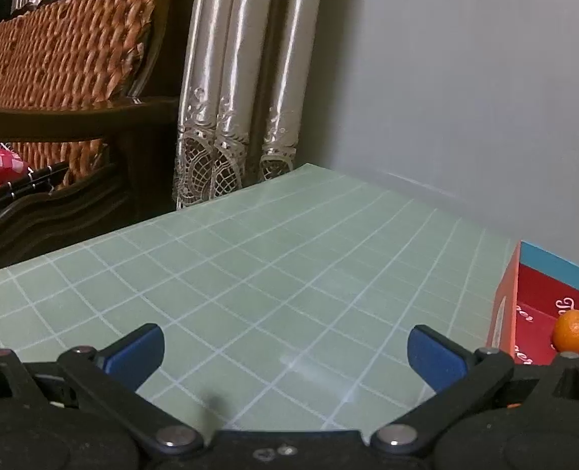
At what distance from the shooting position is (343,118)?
0.604m

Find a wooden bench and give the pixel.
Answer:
(45,109)

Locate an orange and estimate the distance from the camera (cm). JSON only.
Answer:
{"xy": [573, 331], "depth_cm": 22.6}

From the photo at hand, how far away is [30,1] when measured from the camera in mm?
1129

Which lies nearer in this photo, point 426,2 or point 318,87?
point 426,2

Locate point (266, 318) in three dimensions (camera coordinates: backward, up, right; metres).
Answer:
(-0.247, -0.056, -0.016)

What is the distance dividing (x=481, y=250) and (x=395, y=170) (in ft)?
0.721

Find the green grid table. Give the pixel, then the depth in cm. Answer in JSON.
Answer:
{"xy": [247, 260], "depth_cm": 30.7}

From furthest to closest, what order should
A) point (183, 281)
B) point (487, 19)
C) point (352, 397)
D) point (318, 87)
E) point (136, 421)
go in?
1. point (318, 87)
2. point (487, 19)
3. point (183, 281)
4. point (352, 397)
5. point (136, 421)

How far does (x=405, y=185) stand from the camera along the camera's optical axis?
576 mm

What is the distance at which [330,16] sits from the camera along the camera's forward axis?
1.835 feet

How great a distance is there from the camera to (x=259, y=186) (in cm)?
47.1

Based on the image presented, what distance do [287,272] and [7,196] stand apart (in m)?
0.564

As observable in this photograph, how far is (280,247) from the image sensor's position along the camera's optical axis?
1.108 ft

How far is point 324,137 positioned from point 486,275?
381mm

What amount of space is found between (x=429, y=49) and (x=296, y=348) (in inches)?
19.08

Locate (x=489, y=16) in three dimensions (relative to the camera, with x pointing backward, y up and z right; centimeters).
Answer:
(-42.1, 31.8, 29.0)

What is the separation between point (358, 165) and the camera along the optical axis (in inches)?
24.17

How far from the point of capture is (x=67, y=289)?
0.227m

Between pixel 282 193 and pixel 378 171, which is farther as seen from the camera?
pixel 378 171
